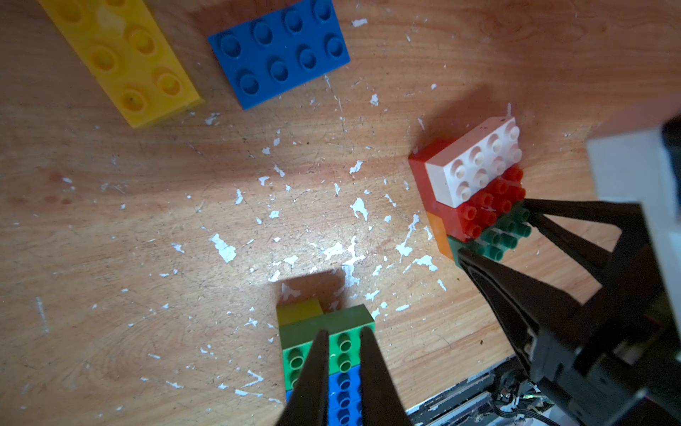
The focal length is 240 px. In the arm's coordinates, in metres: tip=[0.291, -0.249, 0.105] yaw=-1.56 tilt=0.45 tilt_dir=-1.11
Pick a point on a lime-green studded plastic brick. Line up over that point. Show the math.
Lime-green studded plastic brick: pixel (344, 323)
Where the gripper would land: (296, 249)
Gap right in the picture: about 0.024 m
Gap up in the picture: about -0.042 m
Picture right, in the arm's axes = (cos(yaw), sin(yaw)) = (cos(-1.56), sin(-1.56)) = (0.011, -1.000)
Picture up, in the arm's axes = (-sin(yaw), cos(yaw)) = (1.000, 0.011)
Move = gap right * picture right + gap up * picture up = 0.024 * (0.011, -1.000) + (-0.042) * (1.000, 0.011) = (-0.042, -0.024) m
Target = tip + move = (0.291, -0.249) + (-0.042, -0.024) = (0.249, -0.273) m
Distance to move = sqrt((-0.042)^2 + (-0.024)^2) = 0.048 m
Lined up already (within 0.02 m)? 0.048 >= 0.02, so no
